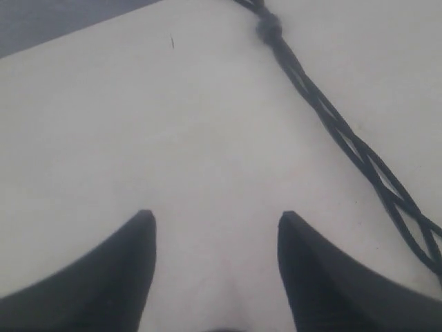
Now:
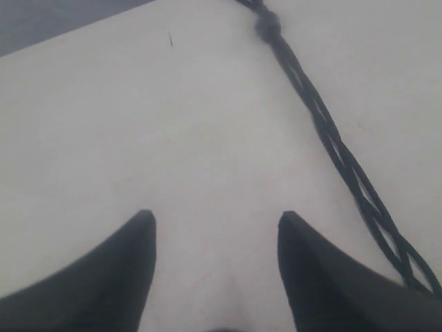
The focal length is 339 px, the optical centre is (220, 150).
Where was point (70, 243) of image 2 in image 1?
[70, 243]
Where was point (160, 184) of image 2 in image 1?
[161, 184]
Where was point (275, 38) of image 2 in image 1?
[277, 40]
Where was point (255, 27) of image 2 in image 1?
[257, 29]
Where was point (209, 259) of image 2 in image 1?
[210, 259]
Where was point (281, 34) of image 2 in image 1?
[282, 36]
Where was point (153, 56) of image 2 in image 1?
[155, 57]
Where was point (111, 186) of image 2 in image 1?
[112, 186]
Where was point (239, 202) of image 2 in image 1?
[240, 203]
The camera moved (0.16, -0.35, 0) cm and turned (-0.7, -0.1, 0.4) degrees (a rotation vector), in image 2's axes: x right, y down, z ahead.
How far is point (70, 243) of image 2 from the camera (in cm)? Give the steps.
Match in image 1: (70, 243)
Lens distortion: small
Without the rotation = (70, 243) rotated by (0.7, 0.1, -0.4) degrees = (72, 240)
Parallax in y = 240 - 243 = -3 px, too small to triangulate
Depth ~ 33.3 cm
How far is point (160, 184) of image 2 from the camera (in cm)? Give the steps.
Match in image 1: (161, 184)
Lens distortion: small
Without the rotation = (161, 184) rotated by (0.7, 0.1, -0.4) degrees = (162, 180)
Parallax in y = 180 - 184 = -4 px, too small to triangulate
Depth ~ 35.3 cm
